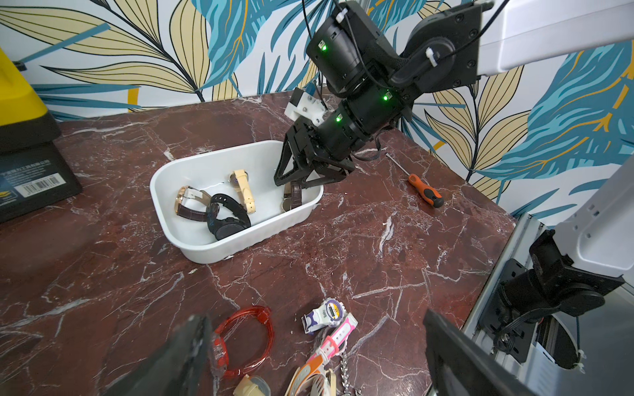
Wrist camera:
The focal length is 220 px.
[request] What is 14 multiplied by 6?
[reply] 14 multiplied by 6 is 84.
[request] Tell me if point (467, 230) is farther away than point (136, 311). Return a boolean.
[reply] true
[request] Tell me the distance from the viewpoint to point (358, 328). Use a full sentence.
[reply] The camera is separated from point (358, 328) by 12.6 inches.
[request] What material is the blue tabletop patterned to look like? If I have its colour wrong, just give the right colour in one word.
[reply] Brown
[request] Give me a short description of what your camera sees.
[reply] A black robotic hand is reaching into a white bin holding several watches on a dark reddish-brown marbled tabletop. More small items lie nearer to you, including a red band, and a tool with an orange and black handle rests to the right. The wall behind has a pattern of large yellow and blue leaves.
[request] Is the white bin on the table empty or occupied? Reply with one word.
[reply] Occupied
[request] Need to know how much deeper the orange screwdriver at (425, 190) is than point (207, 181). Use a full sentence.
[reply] Compared with point (207, 181), the orange screwdriver at (425, 190) is farther from the lens by 5.1 inches.
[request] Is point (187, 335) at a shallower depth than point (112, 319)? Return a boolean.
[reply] true
